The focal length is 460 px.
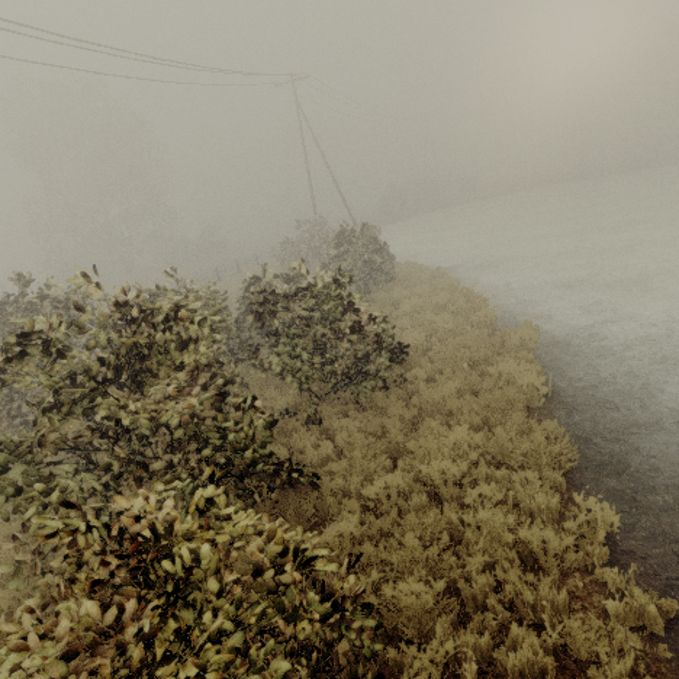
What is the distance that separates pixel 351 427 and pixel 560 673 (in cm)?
471

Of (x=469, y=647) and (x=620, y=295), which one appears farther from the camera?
(x=620, y=295)

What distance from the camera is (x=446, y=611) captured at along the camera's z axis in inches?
176

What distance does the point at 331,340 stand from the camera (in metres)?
9.00

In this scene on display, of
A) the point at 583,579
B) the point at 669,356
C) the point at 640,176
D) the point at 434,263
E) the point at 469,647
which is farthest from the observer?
the point at 640,176

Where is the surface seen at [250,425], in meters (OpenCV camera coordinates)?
(-1.02, 1.00, 5.32)

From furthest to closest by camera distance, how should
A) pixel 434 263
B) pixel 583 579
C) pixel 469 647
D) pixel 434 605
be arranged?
pixel 434 263
pixel 583 579
pixel 434 605
pixel 469 647

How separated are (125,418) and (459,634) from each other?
376 centimetres

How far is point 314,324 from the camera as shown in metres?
8.84

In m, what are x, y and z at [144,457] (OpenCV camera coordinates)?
(-2.28, 1.39, 5.46)

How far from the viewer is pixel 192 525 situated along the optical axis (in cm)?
316

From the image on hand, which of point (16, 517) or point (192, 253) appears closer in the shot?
point (16, 517)

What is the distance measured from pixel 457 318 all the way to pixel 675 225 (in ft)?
52.3

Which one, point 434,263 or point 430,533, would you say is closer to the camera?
point 430,533

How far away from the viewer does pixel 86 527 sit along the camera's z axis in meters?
2.44

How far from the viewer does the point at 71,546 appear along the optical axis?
8.31ft

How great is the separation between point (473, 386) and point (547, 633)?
4.80 meters

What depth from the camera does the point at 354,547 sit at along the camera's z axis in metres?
5.54

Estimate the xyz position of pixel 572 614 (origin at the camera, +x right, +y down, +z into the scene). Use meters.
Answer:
(2.27, 2.68, 4.45)
